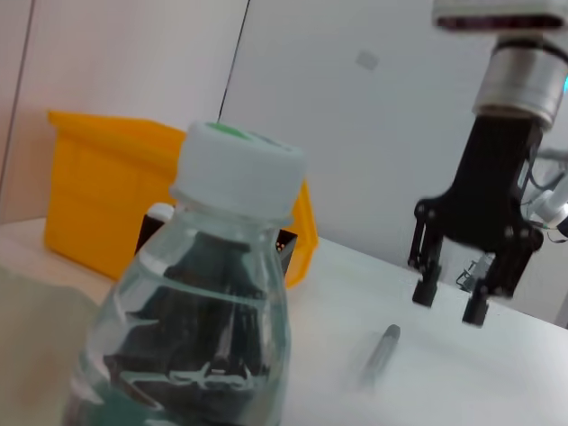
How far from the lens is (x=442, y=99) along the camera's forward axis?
2.506ft

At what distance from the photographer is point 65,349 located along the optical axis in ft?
0.949

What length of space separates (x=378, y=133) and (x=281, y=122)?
147 millimetres

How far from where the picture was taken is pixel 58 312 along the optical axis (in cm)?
30.2

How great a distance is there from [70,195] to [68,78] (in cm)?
13.4

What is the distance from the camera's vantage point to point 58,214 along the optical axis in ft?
1.498

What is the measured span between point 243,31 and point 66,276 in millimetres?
513

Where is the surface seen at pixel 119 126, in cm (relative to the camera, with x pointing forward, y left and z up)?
(51.1, 15.3, 8.0)

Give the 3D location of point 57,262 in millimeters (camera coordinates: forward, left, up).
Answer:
(464, 191, -42)

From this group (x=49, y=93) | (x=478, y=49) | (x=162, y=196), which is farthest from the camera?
(x=478, y=49)

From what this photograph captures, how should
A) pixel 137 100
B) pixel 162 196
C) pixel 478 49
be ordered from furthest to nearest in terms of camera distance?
pixel 478 49 > pixel 137 100 > pixel 162 196

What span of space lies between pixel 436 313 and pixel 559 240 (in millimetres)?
1827

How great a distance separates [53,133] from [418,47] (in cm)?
49.3

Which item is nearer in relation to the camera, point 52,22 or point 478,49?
point 52,22

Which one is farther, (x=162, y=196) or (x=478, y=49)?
(x=478, y=49)

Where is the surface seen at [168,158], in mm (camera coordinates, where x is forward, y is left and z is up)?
(413, 87, 41)

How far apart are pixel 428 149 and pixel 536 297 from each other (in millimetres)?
1750

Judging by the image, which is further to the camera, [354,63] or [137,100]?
[354,63]

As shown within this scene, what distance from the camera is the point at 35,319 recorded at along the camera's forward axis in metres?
0.300

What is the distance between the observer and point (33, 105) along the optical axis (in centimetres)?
48.9

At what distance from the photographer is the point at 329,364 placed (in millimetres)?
429

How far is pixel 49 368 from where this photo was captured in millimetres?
285

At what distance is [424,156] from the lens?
0.782 metres
